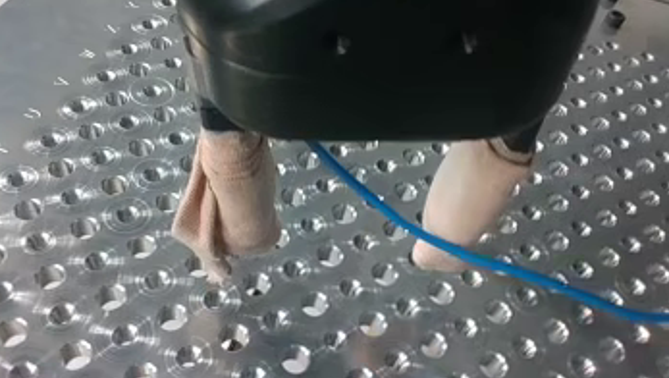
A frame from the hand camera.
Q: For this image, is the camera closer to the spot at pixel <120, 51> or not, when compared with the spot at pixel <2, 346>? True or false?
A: false
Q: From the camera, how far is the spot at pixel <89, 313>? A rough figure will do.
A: 18 centimetres
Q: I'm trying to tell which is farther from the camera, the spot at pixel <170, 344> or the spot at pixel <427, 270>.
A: the spot at pixel <427, 270>
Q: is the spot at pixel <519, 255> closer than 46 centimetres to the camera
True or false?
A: true
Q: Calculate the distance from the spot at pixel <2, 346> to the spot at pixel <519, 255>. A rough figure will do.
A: 17 centimetres
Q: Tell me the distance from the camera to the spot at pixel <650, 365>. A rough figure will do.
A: 20 centimetres
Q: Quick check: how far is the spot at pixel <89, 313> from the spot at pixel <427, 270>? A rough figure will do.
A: 11 centimetres
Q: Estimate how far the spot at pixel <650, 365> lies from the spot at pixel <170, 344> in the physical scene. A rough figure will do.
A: 16 centimetres
